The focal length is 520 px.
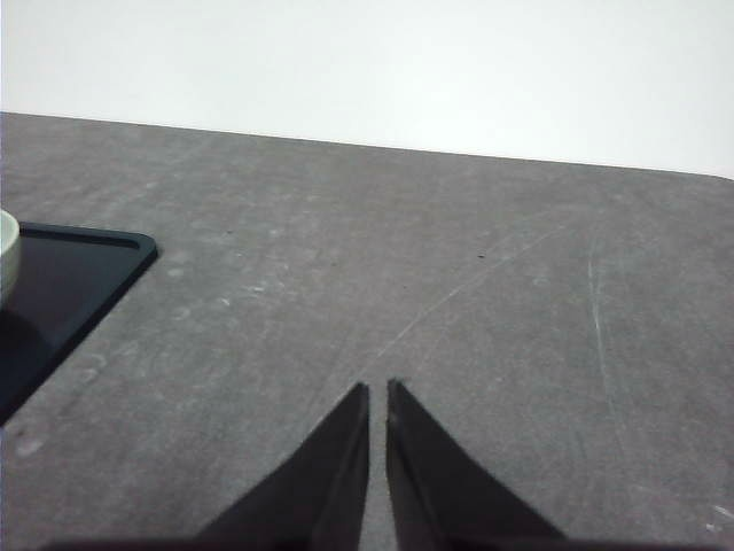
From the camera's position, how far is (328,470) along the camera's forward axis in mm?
84

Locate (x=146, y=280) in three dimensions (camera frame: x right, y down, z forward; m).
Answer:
(-0.173, 0.005, 0.392)

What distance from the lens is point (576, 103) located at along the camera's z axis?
2.192 ft

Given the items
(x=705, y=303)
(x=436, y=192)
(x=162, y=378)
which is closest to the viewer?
(x=162, y=378)

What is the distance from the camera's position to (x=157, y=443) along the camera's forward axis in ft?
0.872

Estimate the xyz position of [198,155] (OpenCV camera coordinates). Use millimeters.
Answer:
(-216, -144, 633)

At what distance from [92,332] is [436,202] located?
354 millimetres

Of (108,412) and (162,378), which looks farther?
(162,378)

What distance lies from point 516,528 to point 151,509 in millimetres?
218

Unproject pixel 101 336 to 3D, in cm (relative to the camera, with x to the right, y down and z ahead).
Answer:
(-17.5, 4.0, 33.2)

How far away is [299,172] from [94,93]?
33.3 cm

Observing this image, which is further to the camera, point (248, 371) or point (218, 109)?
point (218, 109)

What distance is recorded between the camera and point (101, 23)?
2.170 feet

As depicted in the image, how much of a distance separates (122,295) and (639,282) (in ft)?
1.344

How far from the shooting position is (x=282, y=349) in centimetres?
33.5

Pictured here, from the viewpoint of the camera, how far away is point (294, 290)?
1.293 ft

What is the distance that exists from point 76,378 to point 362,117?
504 mm

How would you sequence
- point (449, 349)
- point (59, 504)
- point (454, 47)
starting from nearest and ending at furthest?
point (59, 504), point (449, 349), point (454, 47)

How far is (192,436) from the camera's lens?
271 mm

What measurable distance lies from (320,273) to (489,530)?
1.172ft

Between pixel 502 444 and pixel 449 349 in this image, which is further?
pixel 449 349

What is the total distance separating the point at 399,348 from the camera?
344mm

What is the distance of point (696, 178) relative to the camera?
691 millimetres
